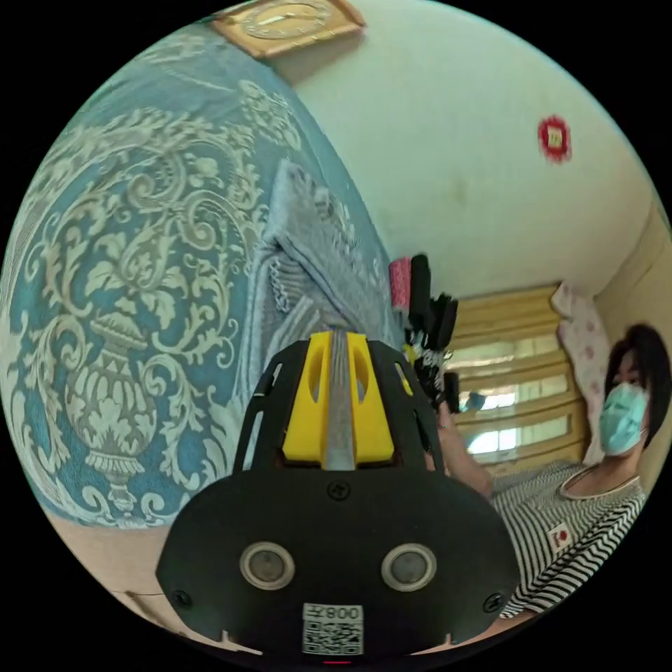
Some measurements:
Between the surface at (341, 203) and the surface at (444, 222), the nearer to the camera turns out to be the surface at (341, 203).
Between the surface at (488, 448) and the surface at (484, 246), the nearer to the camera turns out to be the surface at (484, 246).
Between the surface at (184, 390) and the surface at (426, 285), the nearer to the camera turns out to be the surface at (184, 390).
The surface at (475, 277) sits 1.426 metres from the camera.
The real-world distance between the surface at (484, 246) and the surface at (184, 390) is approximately 1.664 metres.
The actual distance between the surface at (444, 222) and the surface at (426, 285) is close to 0.415 metres.
